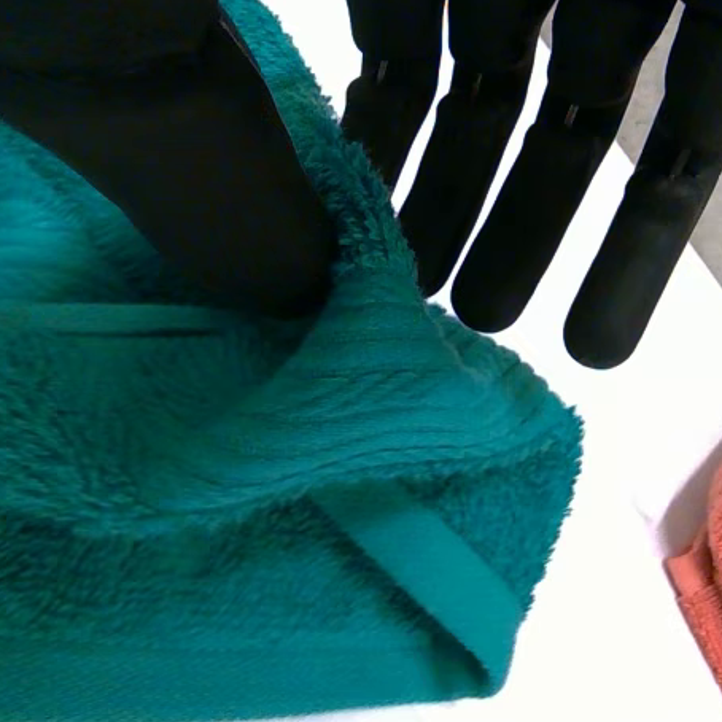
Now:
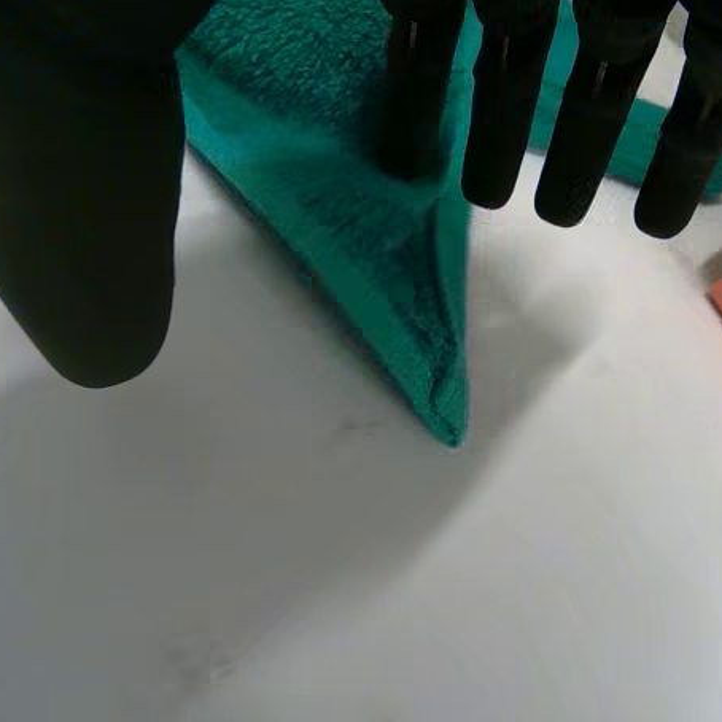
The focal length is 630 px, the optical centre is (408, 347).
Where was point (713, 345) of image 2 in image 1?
[666, 637]
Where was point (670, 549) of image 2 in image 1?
out of view
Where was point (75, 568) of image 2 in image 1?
out of view
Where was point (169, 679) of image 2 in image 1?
out of view
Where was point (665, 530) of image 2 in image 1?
out of view
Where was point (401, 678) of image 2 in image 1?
out of view
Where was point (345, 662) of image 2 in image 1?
out of view
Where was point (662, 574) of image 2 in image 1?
out of view
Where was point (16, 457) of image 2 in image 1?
out of view
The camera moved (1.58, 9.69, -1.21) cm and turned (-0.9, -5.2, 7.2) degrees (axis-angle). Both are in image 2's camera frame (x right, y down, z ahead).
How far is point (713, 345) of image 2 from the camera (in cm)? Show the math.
In image 1: (666, 637)
Lens distortion: small
With the camera's turn undone = (666, 637) rotated by (0.9, 5.2, -7.2) degrees = (769, 598)
Shift in y = 598 - 345 = 253 px
Pixels from centre = 598 - 347 = 251 px
Depth = (focal length * move down - pixels from centre * move ahead) / shift = (630 * 9.69 - 251 * (-1.21)) / 253 = (6104.7 - (-303.71)) / 253 = 6408.41 / 253 = 25.3 cm
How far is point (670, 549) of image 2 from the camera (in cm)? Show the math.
In image 1: out of view, so can't triangulate
Depth ~ 17.0 cm
